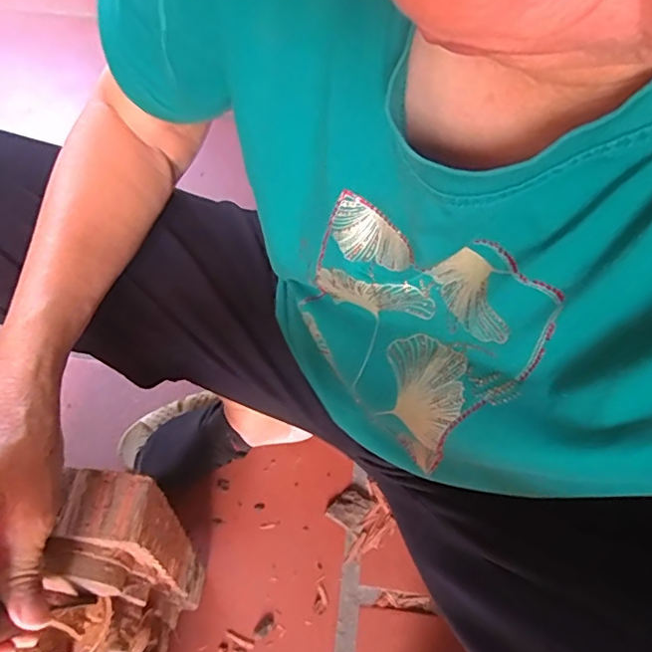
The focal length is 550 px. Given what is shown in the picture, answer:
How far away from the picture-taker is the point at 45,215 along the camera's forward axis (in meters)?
0.352

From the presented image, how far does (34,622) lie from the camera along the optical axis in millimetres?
241

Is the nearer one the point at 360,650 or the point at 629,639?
the point at 629,639

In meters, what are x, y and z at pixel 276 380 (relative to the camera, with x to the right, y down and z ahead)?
(-0.042, 0.046, 0.452)

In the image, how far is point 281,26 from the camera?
0.245 metres

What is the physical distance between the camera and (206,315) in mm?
441

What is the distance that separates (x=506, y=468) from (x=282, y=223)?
0.176 meters

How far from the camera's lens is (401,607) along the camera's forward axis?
0.557 metres

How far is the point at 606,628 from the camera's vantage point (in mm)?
258

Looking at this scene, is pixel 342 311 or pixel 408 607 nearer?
pixel 342 311

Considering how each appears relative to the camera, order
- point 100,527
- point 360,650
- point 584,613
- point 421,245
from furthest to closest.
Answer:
point 360,650, point 100,527, point 584,613, point 421,245

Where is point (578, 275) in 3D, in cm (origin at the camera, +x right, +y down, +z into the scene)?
(8.8, -1.7, 20.4)

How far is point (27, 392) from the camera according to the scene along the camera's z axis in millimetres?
277

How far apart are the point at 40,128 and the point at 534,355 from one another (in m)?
1.160

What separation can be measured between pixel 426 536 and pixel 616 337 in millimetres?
215

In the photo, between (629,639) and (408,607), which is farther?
(408,607)

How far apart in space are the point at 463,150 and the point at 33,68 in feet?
3.947

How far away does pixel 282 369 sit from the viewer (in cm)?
45.4

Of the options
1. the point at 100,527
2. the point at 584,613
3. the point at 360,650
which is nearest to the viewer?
the point at 584,613

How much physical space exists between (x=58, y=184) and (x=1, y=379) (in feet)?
0.465

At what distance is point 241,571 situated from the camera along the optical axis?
0.568 m

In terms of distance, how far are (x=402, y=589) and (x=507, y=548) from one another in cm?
28.2

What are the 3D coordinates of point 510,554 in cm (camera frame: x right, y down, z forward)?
(10.7, 13.4, 31.8)
